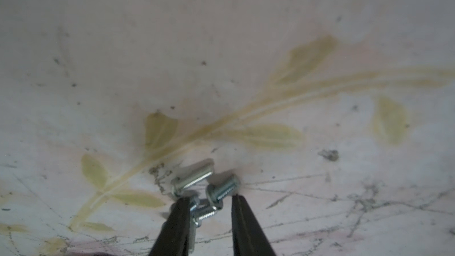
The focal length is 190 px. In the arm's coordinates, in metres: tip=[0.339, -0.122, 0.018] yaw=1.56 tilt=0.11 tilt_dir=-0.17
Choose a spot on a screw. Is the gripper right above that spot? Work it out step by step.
Screw: pixel (219, 192)
Where the gripper would land: (211, 205)
Error right in the picture ≈ 0.003 m
Error up in the picture ≈ 0.009 m
Picture right, in the arm's axes = (cos(yaw), sin(yaw)) = (cos(1.56), sin(1.56)) = (0.011, 1.000)
Picture up, in the arm's axes = (-sin(yaw), cos(yaw)) = (-1.000, 0.011)
Move = error right * picture right + error up * picture up = 0.003 * (0.011, 1.000) + 0.009 * (-1.000, 0.011) = (-0.009, 0.003) m
Goal = tip + move = (0.339, -0.122) + (-0.009, 0.003) = (0.330, -0.119) m
Distance to move = sqrt((-0.009)^2 + 0.003^2) = 0.009 m
Lined up (within 0.02 m)? 0.009 < 0.02, so yes
